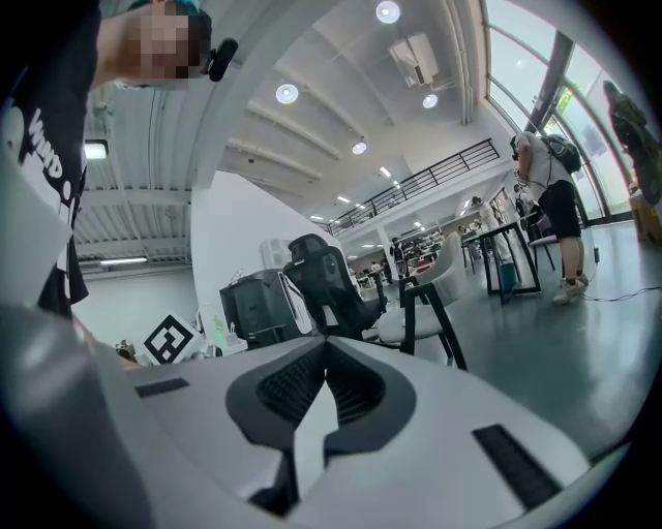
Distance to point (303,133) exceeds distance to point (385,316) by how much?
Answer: 3.55 m.
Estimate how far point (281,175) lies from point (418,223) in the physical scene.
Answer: 5.91 m.
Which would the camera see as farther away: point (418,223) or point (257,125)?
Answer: Point (418,223).
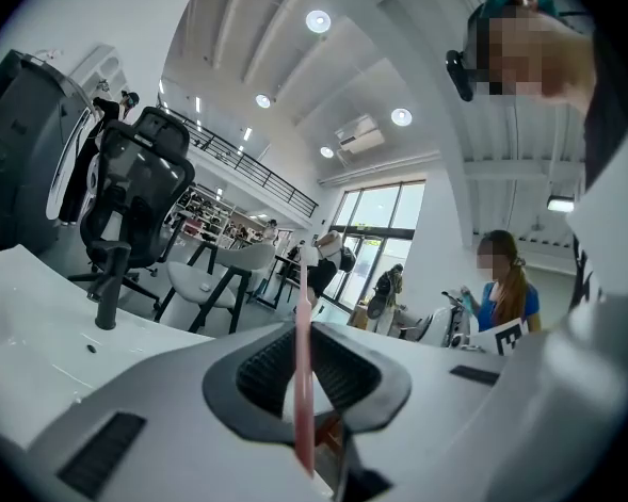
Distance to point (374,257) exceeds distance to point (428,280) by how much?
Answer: 1.60 m.
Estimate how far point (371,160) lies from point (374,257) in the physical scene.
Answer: 3.37 m.
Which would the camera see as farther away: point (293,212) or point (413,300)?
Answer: Point (293,212).
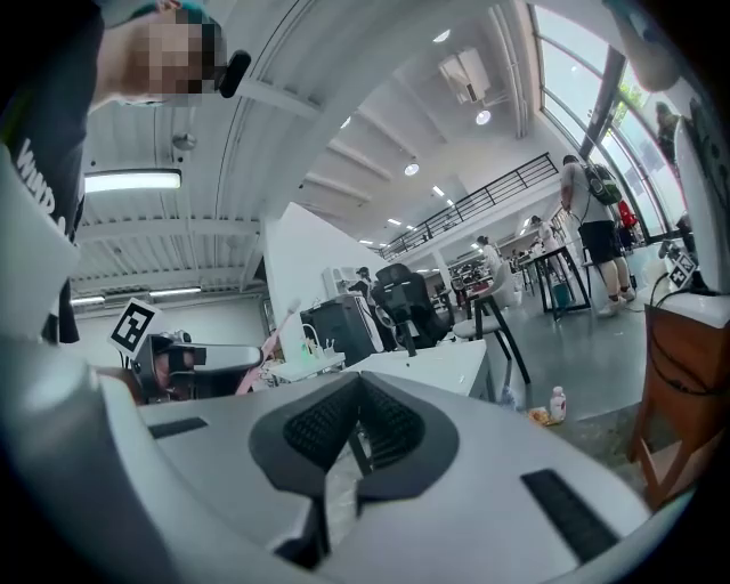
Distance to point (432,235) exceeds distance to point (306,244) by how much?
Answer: 2.70 m.
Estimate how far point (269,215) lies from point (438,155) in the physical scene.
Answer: 6.18 m.
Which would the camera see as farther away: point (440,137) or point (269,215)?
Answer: Point (440,137).
